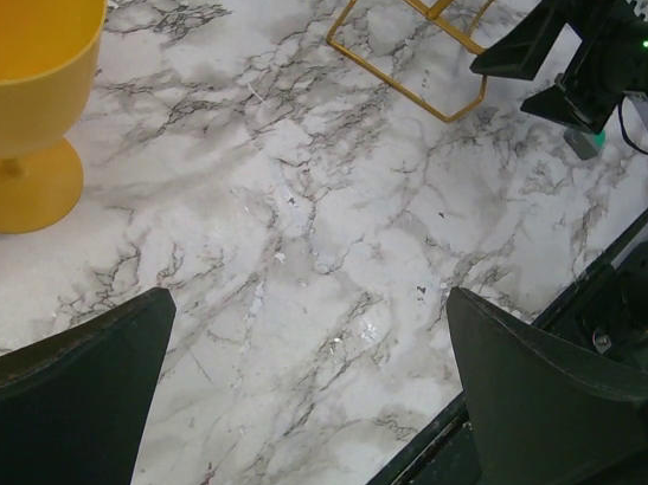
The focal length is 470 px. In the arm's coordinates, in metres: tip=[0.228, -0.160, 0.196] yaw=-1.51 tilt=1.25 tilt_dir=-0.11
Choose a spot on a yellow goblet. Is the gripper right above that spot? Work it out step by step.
Yellow goblet: at (25, 8)
Where the gripper would land: (192, 351)
Offset right in the image ≈ -0.106 m
Offset up in the image ≈ 0.122 m
Image right, in the arm's axes = (cos(yaw), sin(yaw)) = (cos(-1.51), sin(-1.51)) = (0.061, -0.998)
Image up, in the arm's axes = (-sin(yaw), cos(yaw)) = (0.998, 0.061)
Move = offset right × image right + offset up × image up = -0.106 × (0.061, -0.998) + 0.122 × (0.998, 0.061) = (0.115, 0.113) m
New position = tip + move = (0.228, -0.160) + (0.115, 0.113) = (0.343, -0.047) m
Length of the move = √(0.115² + 0.113²) = 0.161 m
Lined up (within 0.02 m)? 0.161 ≥ 0.02, so no
